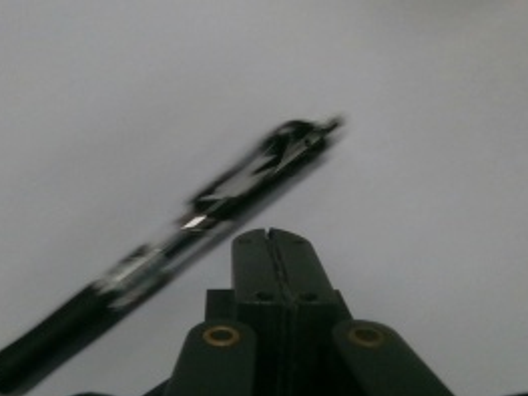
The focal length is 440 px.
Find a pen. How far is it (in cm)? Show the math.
Position in the image: (290, 147)
Edges: (129, 254), (157, 288)
Size in the image = √((157 − 129)² + (288 − 254)²) = 44 px
Actual size ≈ 1.5 cm
Distance = focal length × actual size ÷ size in the image = 440 × 1.5 ÷ 44 = 15.0 cm
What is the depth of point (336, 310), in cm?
7.7
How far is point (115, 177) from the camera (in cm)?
15.0
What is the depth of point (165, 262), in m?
0.137
